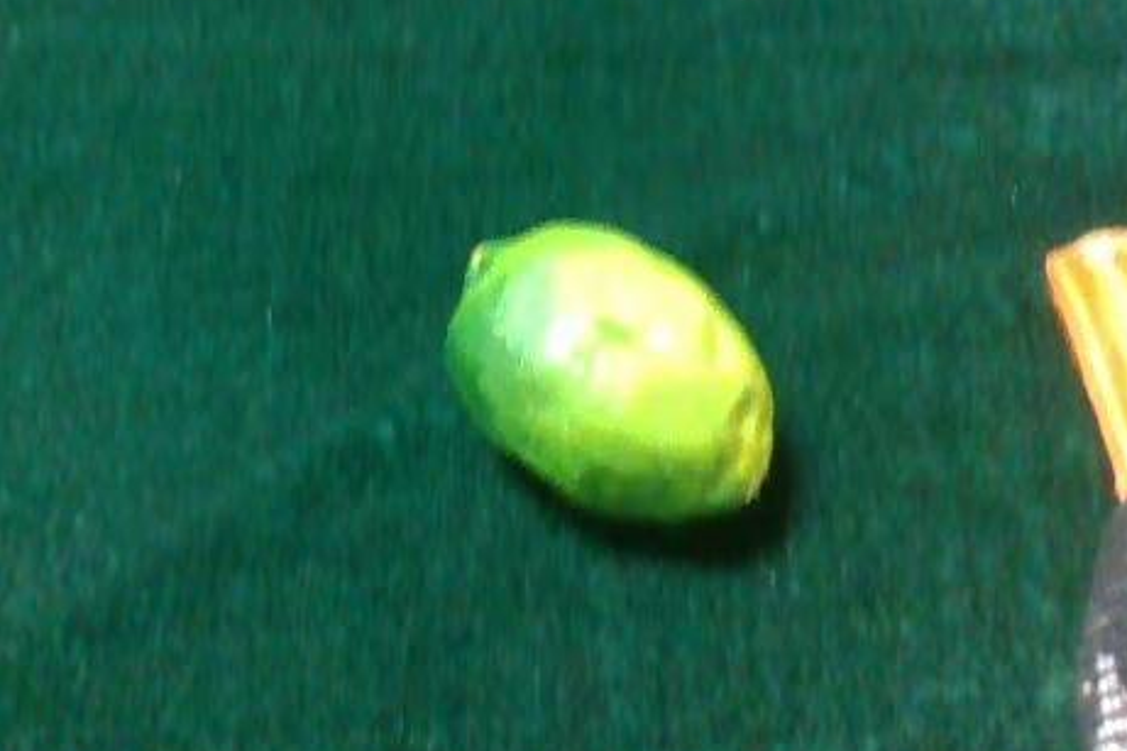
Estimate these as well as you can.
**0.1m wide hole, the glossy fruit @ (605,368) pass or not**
yes

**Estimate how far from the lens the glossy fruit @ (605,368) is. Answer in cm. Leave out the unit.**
33.9

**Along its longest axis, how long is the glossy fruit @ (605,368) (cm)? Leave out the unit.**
8.8

